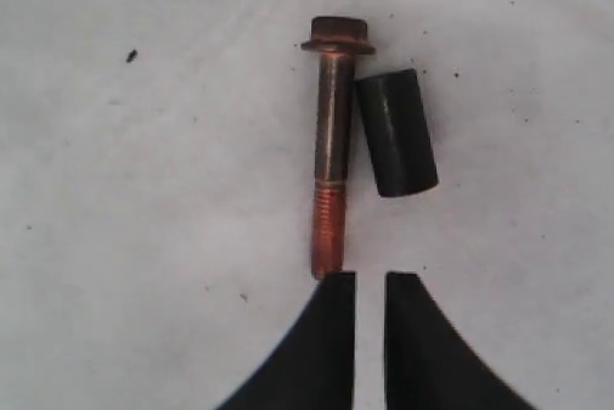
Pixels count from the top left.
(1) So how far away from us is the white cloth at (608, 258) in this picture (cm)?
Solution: 18.7 cm
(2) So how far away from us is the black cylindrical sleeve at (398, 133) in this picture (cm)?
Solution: 15.9 cm
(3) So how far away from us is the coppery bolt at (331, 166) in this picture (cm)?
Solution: 16.4 cm
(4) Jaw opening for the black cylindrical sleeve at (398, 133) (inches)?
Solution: 0.7 in
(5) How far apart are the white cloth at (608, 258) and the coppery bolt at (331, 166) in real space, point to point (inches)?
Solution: 3.6 in
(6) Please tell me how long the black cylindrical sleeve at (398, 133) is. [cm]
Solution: 3.3 cm
